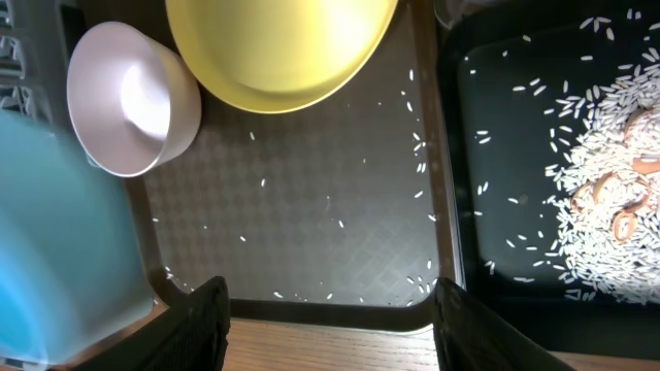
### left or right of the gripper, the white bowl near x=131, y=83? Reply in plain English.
Aligning the TCP with the white bowl near x=131, y=83 requires a shift to the left.

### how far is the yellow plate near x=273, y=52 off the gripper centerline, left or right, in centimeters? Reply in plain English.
In the left-right direction, the yellow plate near x=273, y=52 is displaced from the claw by 4.2 cm to the left.

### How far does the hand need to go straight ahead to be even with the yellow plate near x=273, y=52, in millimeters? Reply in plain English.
In the gripper's forward direction, the gap from the tips to the yellow plate near x=273, y=52 measures 200 mm.

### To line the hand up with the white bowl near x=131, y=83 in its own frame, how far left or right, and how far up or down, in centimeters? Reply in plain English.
The alignment correction needed for the white bowl near x=131, y=83 in the gripper's own frame is 18.4 cm to the left and 2.8 cm up.

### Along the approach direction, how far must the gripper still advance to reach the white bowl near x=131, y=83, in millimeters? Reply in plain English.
The along-axis distance from the fingertips to the white bowl near x=131, y=83 works out to 247 mm.

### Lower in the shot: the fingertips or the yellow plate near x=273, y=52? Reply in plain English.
The fingertips are lower in the shot.

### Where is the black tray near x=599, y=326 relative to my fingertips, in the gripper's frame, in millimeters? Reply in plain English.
Measured from the fingertips in the tool frame, the black tray near x=599, y=326 lies 162 mm to the right, 88 mm down and 74 mm forward.

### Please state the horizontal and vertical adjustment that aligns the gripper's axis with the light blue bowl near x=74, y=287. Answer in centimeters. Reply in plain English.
The in-plane displacement from the gripper axis to the light blue bowl near x=74, y=287 amounts to 22.5 cm to the left and 13.4 cm down.

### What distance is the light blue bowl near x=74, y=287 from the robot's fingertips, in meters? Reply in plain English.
The distance separating the light blue bowl near x=74, y=287 from the fingertips is 0.304 m.

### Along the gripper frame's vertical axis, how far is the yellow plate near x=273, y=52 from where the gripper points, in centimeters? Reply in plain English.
The gripper's vertical error to the yellow plate near x=273, y=52, expressed in its own frame, is 5.7 cm up.

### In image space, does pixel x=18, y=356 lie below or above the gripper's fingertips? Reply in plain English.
Pixel x=18, y=356 appears below the gripper's fingertips in the frame.

